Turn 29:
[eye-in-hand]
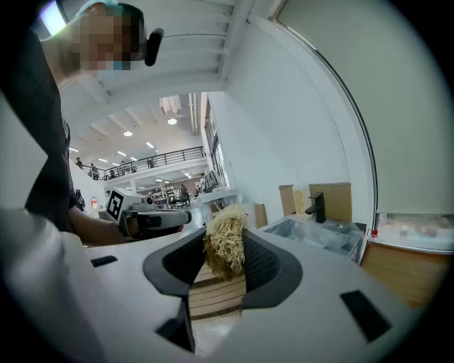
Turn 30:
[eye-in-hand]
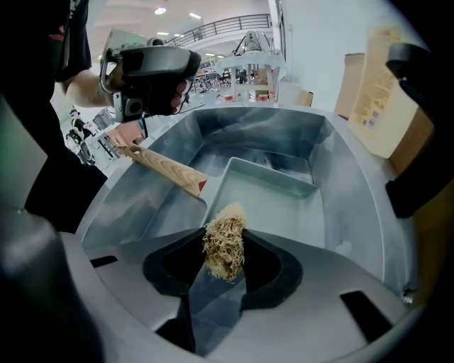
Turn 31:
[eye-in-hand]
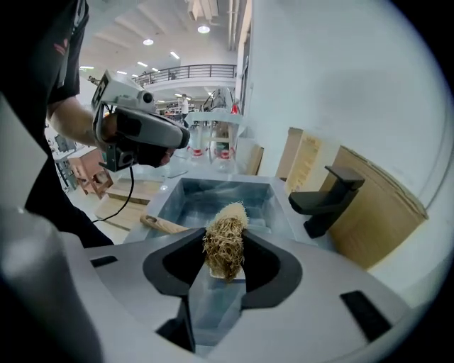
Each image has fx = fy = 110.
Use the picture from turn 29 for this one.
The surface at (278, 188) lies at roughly 3ft from the camera.
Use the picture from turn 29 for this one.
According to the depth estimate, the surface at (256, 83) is 3ft from the camera.
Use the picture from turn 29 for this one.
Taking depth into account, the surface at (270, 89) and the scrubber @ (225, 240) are 4ft apart.
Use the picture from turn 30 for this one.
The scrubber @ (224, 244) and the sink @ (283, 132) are 1ft apart.
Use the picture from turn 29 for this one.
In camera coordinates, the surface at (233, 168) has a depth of 7ft.
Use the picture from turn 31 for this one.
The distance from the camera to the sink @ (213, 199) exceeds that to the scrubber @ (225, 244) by 1ft.
